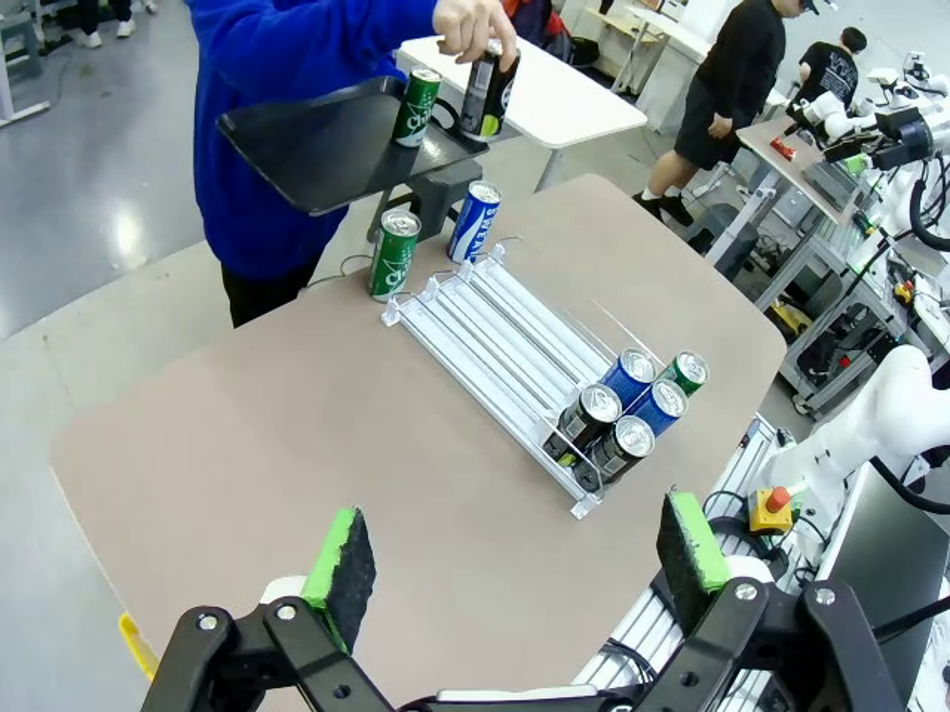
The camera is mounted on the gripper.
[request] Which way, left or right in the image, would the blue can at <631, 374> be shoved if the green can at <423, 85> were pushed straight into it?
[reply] right
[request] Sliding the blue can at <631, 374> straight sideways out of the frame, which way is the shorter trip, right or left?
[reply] right
